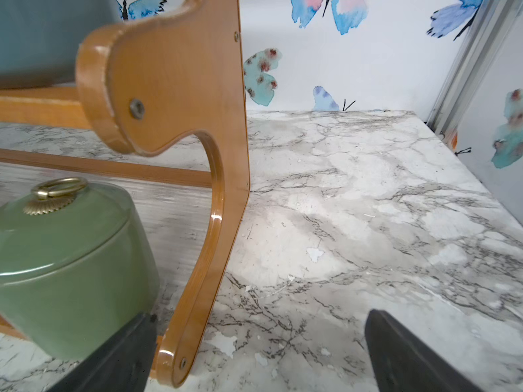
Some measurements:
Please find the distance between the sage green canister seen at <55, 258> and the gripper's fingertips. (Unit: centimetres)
9.7
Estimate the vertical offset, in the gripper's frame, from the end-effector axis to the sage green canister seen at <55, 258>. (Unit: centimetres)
2.2 up
